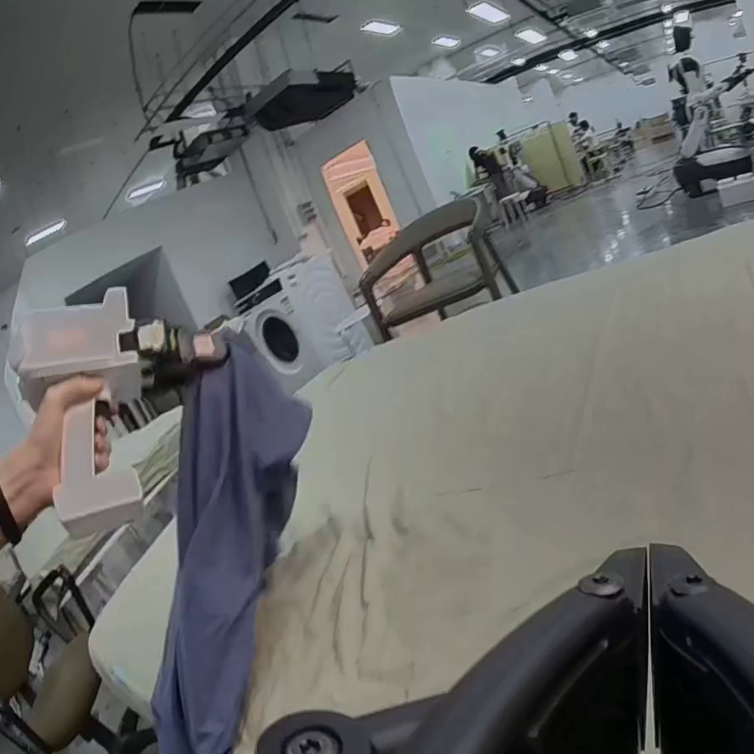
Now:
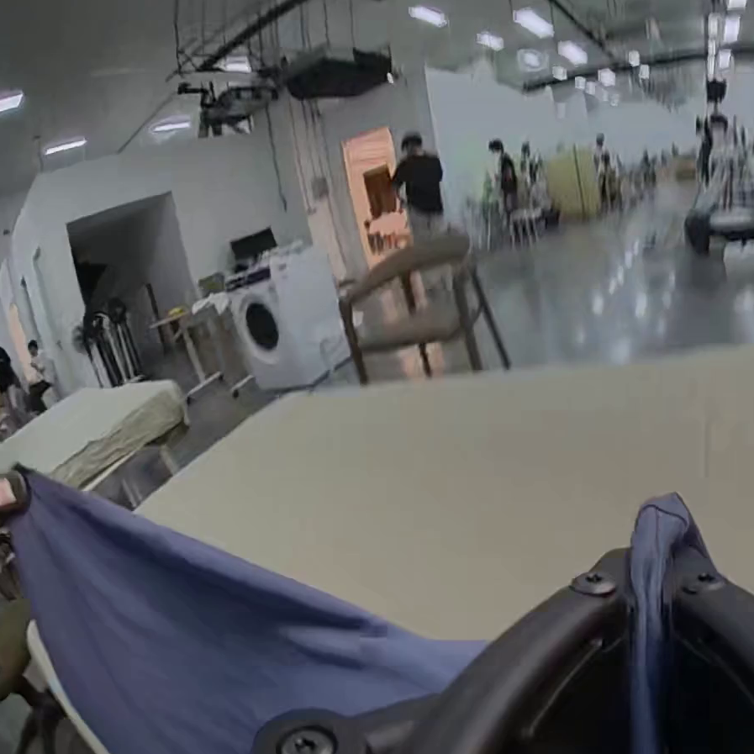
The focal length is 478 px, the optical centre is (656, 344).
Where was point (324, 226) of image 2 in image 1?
[317, 248]
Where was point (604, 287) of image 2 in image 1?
[606, 247]
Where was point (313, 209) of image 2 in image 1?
[304, 234]
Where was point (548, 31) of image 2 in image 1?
[504, 18]
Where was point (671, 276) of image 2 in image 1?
[669, 221]
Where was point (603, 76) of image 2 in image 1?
[564, 55]
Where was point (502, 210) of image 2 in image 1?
[490, 197]
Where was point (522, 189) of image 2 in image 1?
[506, 173]
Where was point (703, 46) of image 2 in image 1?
[658, 7]
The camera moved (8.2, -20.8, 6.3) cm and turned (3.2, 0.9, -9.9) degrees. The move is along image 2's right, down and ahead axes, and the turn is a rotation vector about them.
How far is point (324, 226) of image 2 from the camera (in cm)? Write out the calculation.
Match in image 1: (317, 248)
Lens distortion: too large to triangulate
Depth: about 684.6 cm
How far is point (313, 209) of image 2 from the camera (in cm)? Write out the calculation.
Match in image 1: (304, 234)
Lens distortion: too large to triangulate
Depth: about 661.7 cm
